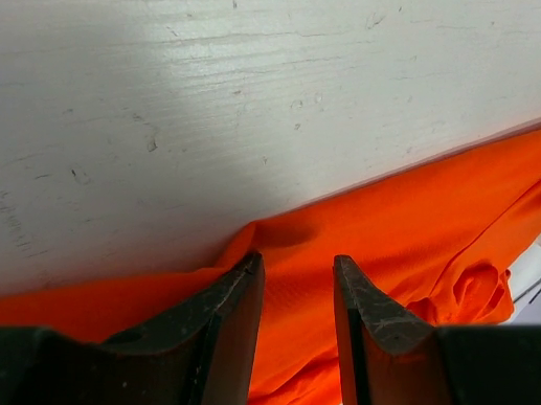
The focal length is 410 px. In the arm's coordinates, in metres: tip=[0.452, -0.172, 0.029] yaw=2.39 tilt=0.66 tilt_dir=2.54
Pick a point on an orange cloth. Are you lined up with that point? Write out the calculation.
Orange cloth: pixel (435, 231)
Where the gripper would land if lowered straight down: (283, 251)
Offset right in the image ≈ 0.097 m
Offset up in the image ≈ -0.049 m (measured in the arm's xy plane; from this camera angle, the point appears above the landing spot)
Image right, in the arm's axes = (cos(yaw), sin(yaw)) = (cos(2.39), sin(2.39)) = (-0.731, 0.683)
Image up, in the arm's axes = (-sin(yaw), cos(yaw)) = (-0.683, -0.731)
Move = offset right * image right + offset up * image up = 0.097 * (-0.731, 0.683) + (-0.049) * (-0.683, -0.731) = (-0.037, 0.102) m
Goal = tip + move = (0.452, -0.172) + (-0.037, 0.102) = (0.415, -0.070) m
Length of the move = sqrt((-0.037)^2 + 0.102^2) = 0.109 m
Lined up (within 0.02 m)? 0.109 >= 0.02, so no
